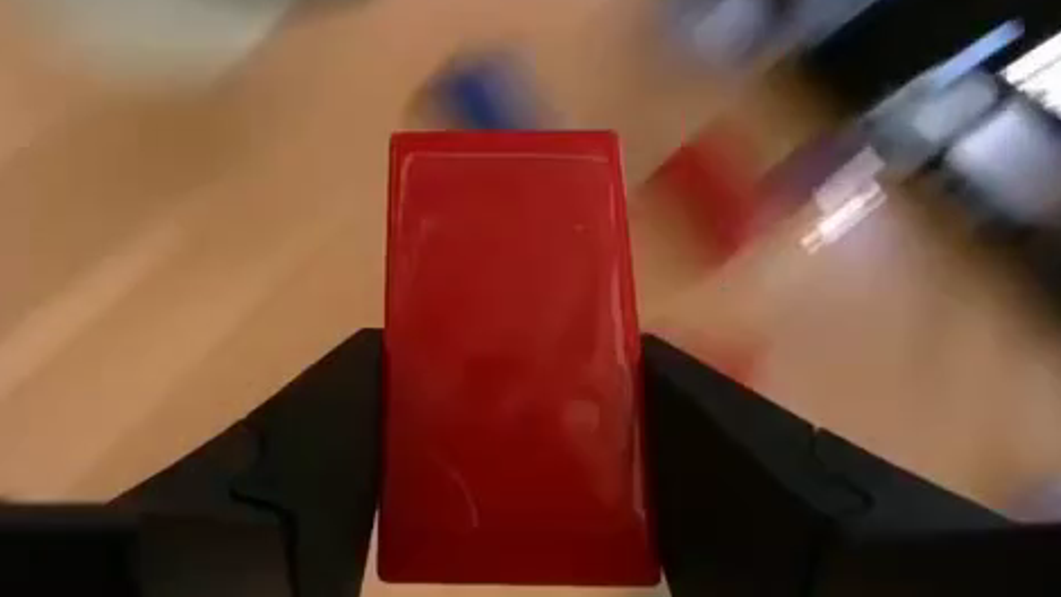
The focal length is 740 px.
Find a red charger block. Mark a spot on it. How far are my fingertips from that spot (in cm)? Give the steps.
Where the fingertips would meet: at (502, 364), depth ≈ 11.0 cm
Red charger block: at (514, 507), depth ≈ 8.8 cm
Ahead = object depth - fingertip depth = 8.8 - 11.0 = -2.2 cm
Right of the fingertips ≈ 0.0 cm
Down from the fingertips ≈ 1.3 cm
Total distance = √(ahead² + right² + down²) = √((-2.2)² + 0.0² + 1.3²) = 2.6 cm
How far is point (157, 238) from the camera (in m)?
0.249
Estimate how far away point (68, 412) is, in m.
0.217
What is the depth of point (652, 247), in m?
0.347
